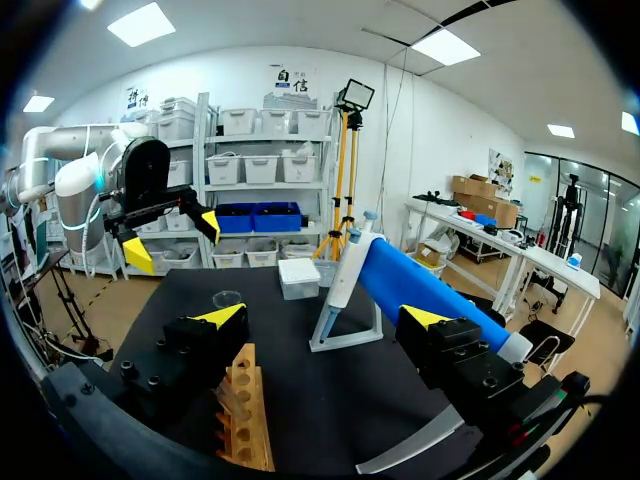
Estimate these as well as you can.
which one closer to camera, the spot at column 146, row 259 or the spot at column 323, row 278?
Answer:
The spot at column 146, row 259.
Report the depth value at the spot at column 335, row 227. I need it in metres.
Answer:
1.856 m.
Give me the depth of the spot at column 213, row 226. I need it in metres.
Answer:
0.271 m.
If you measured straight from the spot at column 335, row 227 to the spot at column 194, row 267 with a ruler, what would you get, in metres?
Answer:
1.391 m.
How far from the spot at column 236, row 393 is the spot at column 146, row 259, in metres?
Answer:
0.205 m.
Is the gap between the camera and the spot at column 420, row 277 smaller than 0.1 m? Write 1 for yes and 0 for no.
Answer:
0
